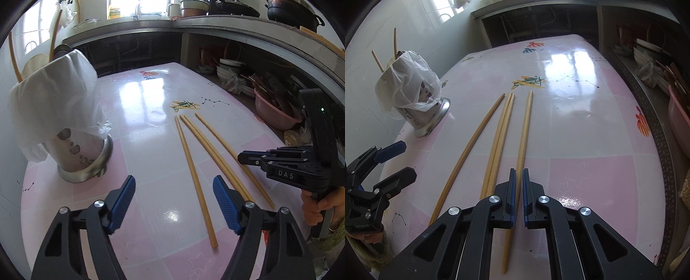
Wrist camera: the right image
Q: Pick the farther one: the steel utensil holder @ (x=430, y=116) or pixel (x=541, y=254).
A: the steel utensil holder @ (x=430, y=116)
Q: Need depth of pixel (x=490, y=128) from the camera. [centimetres]
A: 18.2 centimetres
Q: Pixel (x=477, y=76) vs pixel (x=471, y=115): how much deeper into the scene is the first? [centimetres]
A: 9.5 centimetres
Q: At what distance from the camera does pixel (x=436, y=104) appear? [centimetres]
A: 22.6 centimetres
Q: Which is nearest the camera out of pixel (x=564, y=104) and pixel (x=610, y=116)?
A: pixel (x=610, y=116)
Q: Find the distance between the steel utensil holder @ (x=430, y=116) and pixel (x=436, y=104). [centimetres]
A: 2.6 centimetres
